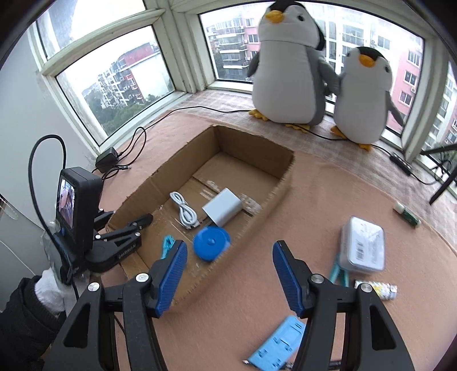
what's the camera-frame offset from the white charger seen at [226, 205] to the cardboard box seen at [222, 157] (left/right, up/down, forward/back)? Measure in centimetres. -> Left 0.8 centimeters, then up 8.7 centimeters, then forward 8.8 centimeters
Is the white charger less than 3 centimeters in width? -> No
